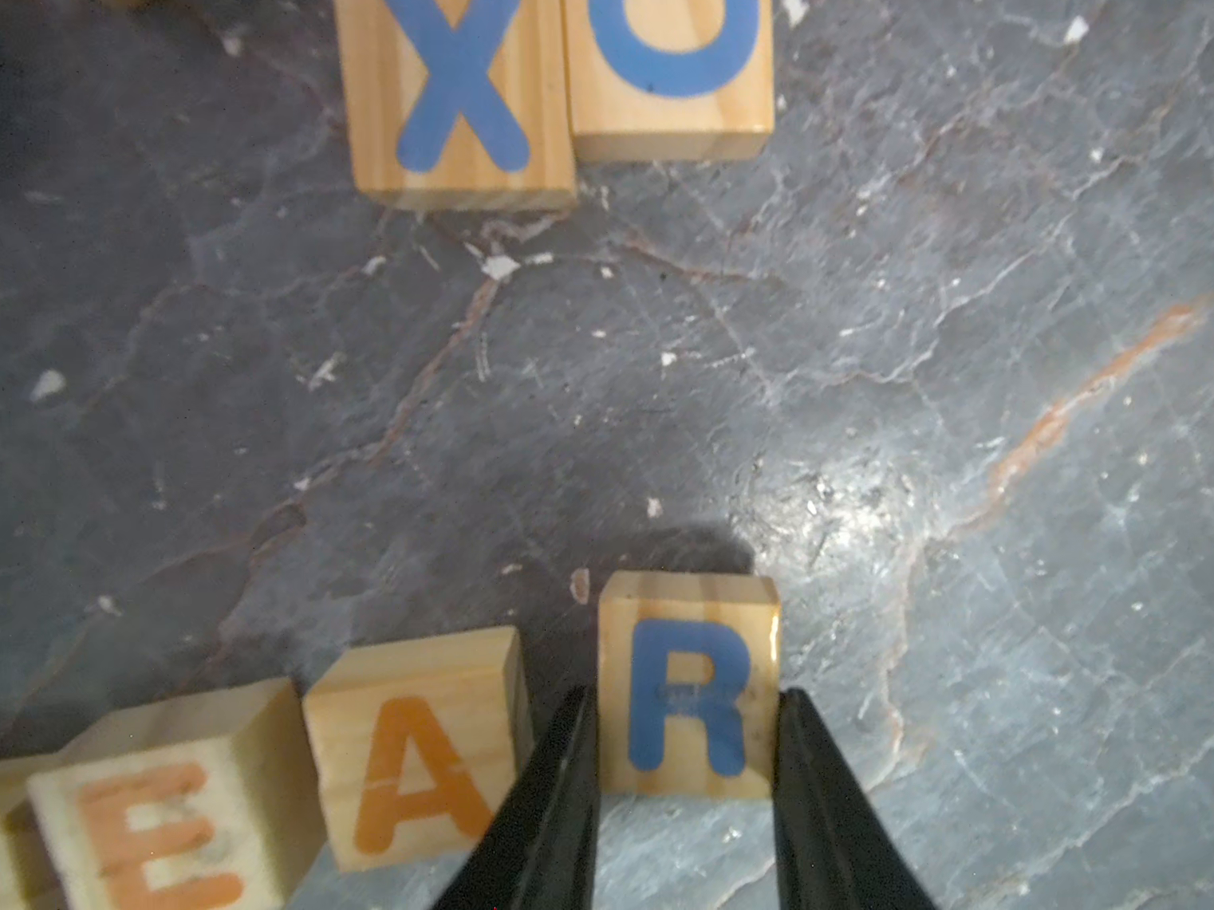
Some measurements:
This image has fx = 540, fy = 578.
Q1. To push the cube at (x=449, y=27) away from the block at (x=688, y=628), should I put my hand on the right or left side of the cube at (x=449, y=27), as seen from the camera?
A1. Right.

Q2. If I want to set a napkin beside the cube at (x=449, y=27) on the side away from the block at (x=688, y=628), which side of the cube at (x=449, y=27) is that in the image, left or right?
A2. Left.

